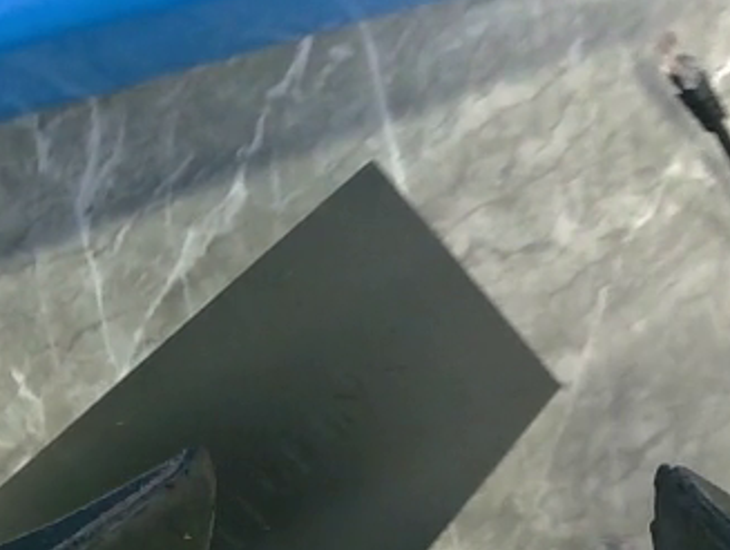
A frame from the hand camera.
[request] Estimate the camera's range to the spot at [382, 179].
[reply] 28.6 cm
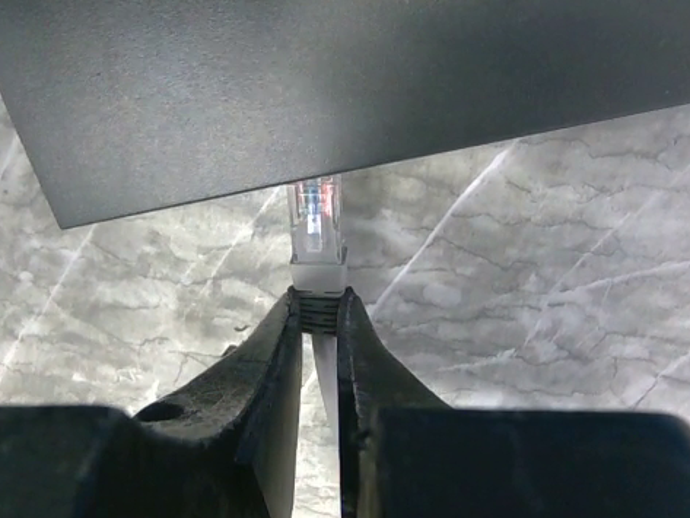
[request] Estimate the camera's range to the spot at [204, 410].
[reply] 7.6 cm
